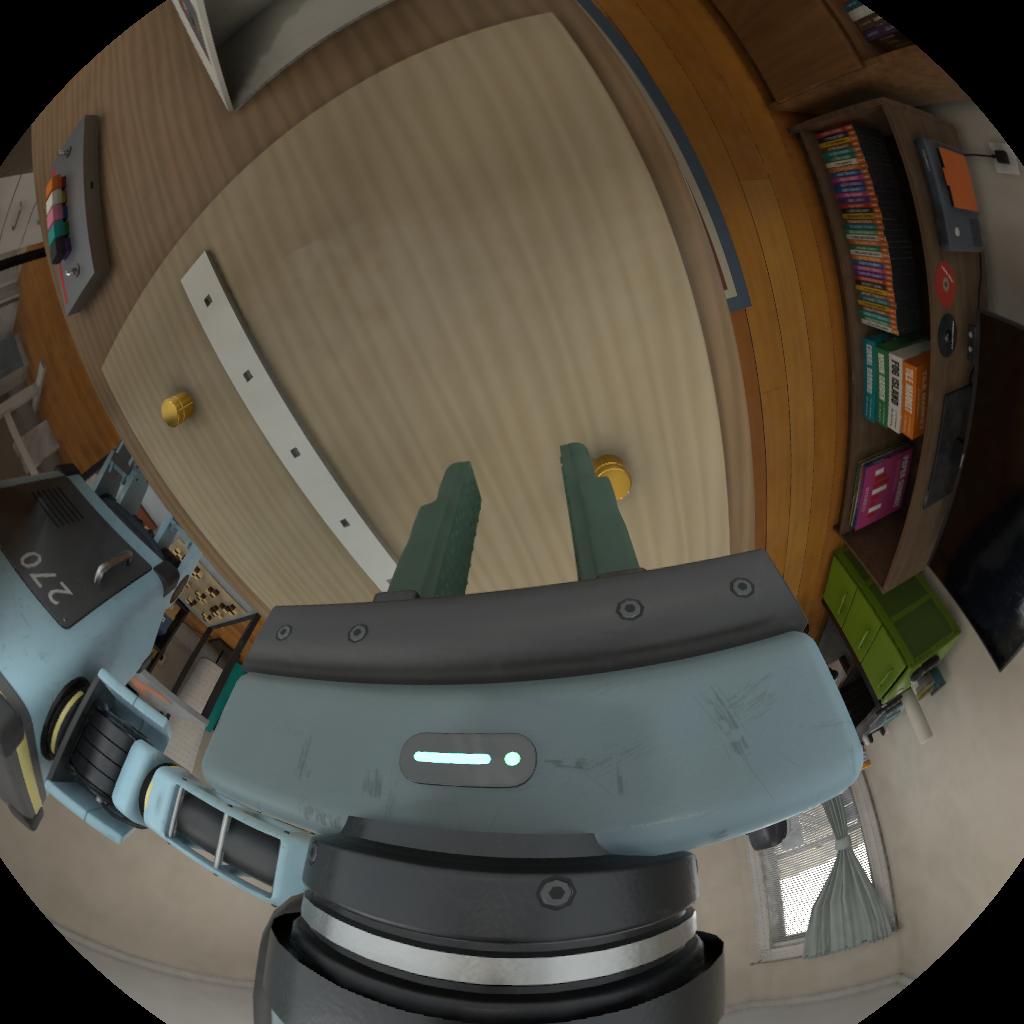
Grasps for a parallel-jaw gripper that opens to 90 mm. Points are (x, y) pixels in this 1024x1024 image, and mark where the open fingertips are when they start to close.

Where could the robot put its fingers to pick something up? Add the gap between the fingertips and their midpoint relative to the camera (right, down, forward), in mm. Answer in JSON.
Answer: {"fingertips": [[172, 380], [192, 431]], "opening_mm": 43, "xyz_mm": [-239, -77, 187]}

